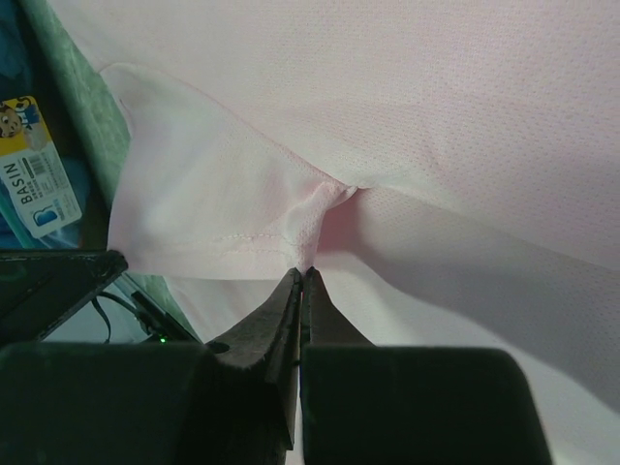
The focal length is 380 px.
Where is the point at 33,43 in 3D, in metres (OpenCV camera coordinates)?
(-0.233, -0.153, 0.308)

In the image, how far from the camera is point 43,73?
31.9cm

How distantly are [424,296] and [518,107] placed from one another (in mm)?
76

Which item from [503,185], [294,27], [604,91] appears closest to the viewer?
[604,91]

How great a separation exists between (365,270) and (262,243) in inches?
1.90

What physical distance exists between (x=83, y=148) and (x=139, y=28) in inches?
8.75

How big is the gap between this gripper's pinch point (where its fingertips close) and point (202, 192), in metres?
0.08

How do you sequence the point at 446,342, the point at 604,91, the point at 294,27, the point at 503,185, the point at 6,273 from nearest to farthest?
the point at 604,91 < the point at 503,185 < the point at 294,27 < the point at 446,342 < the point at 6,273

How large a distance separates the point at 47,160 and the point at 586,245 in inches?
15.77

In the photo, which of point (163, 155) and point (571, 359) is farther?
point (163, 155)

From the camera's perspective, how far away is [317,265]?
7.00 inches

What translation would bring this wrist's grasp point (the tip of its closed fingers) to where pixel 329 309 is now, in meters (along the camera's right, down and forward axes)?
(0.009, 0.002, -0.049)

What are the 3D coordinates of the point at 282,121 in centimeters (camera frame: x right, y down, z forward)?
(-1.4, -4.2, 14.8)

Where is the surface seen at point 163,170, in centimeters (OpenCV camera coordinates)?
(-8.4, -3.3, 20.6)

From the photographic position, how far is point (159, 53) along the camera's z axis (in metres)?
0.18

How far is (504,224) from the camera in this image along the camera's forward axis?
0.337 feet

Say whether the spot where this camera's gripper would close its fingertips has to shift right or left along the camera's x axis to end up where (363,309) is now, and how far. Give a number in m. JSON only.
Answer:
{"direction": "right", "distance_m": 0.026}

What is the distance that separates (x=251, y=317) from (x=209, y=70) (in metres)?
0.12

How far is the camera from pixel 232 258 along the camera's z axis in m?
0.18

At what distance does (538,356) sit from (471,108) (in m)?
0.08

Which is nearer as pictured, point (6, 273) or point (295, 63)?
point (295, 63)

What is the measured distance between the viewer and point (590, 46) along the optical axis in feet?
0.24

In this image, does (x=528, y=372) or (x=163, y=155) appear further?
(x=163, y=155)

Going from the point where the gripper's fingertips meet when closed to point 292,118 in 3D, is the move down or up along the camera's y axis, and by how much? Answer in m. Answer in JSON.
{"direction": "up", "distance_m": 0.061}

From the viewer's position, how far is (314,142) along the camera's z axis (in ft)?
0.46

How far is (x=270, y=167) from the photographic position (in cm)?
15.9

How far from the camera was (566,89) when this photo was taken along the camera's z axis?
3.09 inches
